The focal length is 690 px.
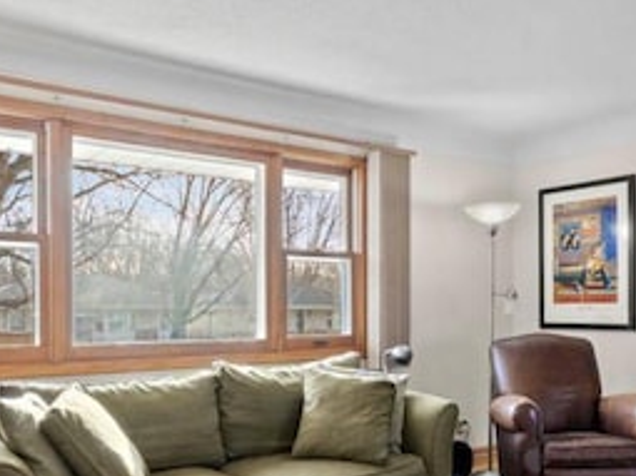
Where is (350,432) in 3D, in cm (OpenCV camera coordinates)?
(16, 92, 317)

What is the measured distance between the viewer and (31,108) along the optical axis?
357cm

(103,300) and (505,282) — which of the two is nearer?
(103,300)

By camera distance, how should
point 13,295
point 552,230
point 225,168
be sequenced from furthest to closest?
point 552,230 > point 225,168 > point 13,295

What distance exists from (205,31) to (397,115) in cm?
170

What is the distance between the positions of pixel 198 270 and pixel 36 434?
170 cm

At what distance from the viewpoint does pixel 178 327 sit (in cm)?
396

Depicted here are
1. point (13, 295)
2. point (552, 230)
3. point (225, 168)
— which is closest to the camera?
point (13, 295)

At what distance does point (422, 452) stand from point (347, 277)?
163 cm

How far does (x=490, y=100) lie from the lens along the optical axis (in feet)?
14.1

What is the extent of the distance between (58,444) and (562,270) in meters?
3.65

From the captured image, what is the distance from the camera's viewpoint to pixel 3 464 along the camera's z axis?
2.25 meters

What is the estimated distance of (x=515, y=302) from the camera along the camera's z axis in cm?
525

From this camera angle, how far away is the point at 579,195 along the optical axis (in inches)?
191

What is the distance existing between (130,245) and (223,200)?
0.63 m

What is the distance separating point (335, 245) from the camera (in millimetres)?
4671

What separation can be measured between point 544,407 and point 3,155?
3122mm

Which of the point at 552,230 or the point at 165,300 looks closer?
the point at 165,300

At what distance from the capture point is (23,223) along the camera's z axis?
3.56m

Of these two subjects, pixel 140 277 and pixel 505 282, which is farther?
pixel 505 282

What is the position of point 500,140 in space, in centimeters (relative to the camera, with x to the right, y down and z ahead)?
(139, -71, 523)

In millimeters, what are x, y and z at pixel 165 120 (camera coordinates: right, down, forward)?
(-803, -611, 3922)

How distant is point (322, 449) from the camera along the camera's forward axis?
319 centimetres
